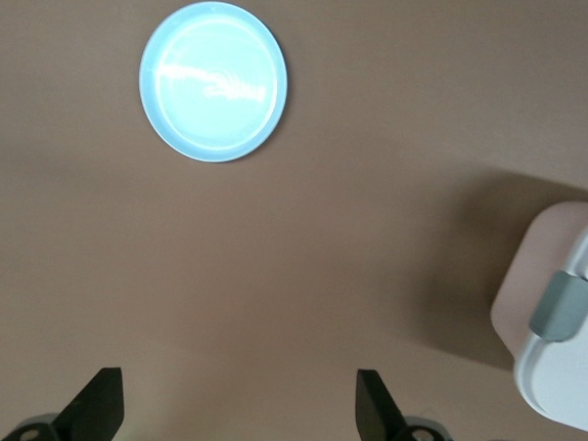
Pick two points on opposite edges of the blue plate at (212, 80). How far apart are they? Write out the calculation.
Physical size ≈ 18.6 cm
Edges: (139, 81), (286, 81)
Apparent size = 286 − 139 = 147 px
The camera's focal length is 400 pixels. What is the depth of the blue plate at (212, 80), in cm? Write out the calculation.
Distance = focal length × physical size ÷ apparent size = 400 × 18.6 ÷ 147 = 50.6 cm
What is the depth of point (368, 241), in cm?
53.3
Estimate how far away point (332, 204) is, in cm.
52.5
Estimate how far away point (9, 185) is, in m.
0.578
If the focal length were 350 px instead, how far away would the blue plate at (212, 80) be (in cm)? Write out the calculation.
Distance = focal length × physical size ÷ apparent size = 350 × 18.6 ÷ 147 = 44.3 cm
